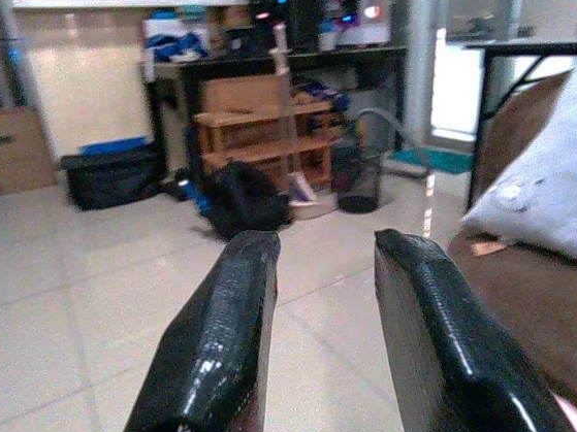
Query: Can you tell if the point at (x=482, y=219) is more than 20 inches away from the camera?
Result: yes
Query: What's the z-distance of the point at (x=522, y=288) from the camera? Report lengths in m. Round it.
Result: 0.62
